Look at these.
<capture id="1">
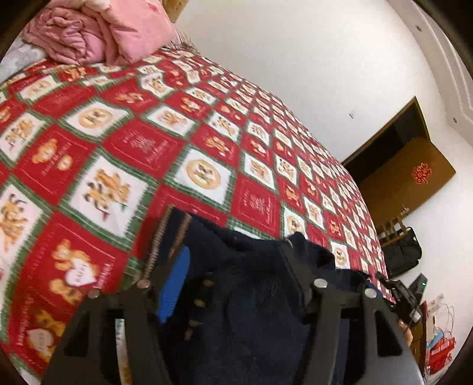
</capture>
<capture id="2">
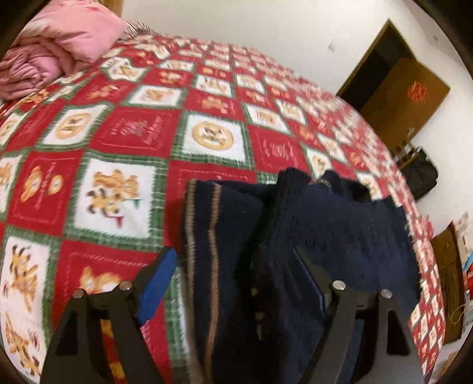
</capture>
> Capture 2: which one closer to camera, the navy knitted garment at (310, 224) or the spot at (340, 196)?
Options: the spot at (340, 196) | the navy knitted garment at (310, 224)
the navy knitted garment at (310, 224)
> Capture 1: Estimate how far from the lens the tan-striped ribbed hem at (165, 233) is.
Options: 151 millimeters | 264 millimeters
151 millimeters
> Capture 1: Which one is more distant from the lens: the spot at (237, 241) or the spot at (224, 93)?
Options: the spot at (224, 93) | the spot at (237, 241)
the spot at (224, 93)
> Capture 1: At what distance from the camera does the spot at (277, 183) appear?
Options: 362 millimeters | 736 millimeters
362 millimeters
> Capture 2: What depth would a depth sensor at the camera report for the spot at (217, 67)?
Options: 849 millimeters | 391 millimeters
391 millimeters
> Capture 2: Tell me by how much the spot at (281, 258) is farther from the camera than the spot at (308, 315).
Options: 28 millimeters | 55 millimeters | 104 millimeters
28 millimeters
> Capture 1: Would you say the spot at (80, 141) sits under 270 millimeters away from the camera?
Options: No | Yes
Yes
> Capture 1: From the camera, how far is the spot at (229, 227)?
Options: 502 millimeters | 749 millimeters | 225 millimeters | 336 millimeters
225 millimeters
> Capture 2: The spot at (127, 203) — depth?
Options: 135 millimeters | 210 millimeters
135 millimeters
